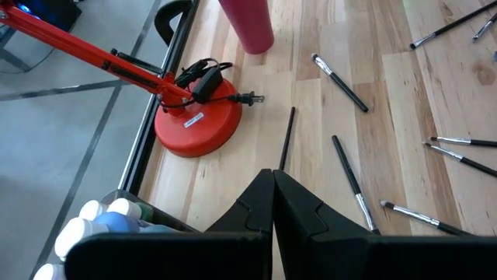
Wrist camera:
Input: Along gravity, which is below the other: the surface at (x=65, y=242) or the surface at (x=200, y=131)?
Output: It's the surface at (x=200, y=131).
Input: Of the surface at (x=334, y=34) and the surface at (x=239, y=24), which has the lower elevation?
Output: The surface at (x=334, y=34) is lower.
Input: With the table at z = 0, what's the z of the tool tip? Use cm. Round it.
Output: I'd estimate 20 cm.
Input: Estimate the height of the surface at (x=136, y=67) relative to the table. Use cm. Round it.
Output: It's 12 cm up.
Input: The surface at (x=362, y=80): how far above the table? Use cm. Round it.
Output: It's 0 cm up.
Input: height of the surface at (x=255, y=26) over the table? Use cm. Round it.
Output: It's 5 cm up.
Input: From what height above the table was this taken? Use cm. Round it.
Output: It's 31 cm up.
